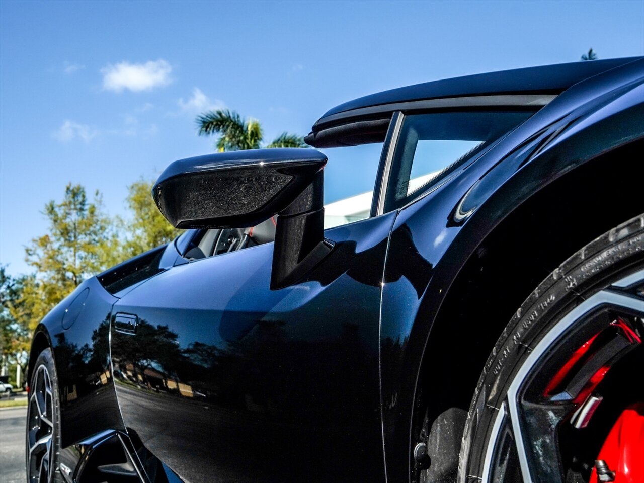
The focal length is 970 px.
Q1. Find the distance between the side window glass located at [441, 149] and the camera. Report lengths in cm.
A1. It's about 141.7 cm away.

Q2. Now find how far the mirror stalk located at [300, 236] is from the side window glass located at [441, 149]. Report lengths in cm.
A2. Approximately 24.5 cm.

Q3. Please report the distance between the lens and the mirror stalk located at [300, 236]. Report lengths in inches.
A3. 56.8 in.

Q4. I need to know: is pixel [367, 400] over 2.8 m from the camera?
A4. No.

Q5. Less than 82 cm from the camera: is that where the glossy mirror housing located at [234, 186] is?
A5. No.

